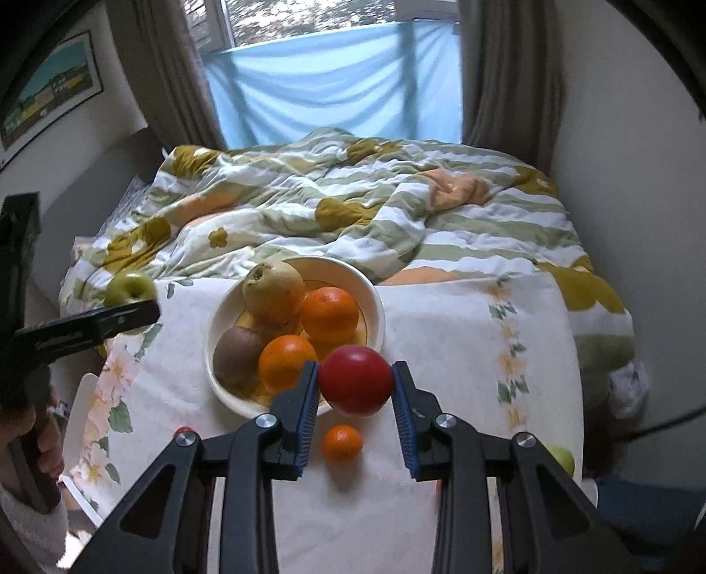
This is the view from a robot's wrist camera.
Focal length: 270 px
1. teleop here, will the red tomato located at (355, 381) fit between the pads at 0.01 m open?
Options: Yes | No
No
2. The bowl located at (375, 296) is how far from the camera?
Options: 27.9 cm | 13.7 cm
27.9 cm
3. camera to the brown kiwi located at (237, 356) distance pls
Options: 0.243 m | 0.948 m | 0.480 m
0.243 m
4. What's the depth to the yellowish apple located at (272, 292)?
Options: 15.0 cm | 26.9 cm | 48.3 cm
26.9 cm
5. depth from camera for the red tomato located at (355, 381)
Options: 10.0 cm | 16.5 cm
10.0 cm
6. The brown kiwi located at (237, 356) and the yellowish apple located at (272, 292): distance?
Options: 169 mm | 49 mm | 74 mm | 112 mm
74 mm
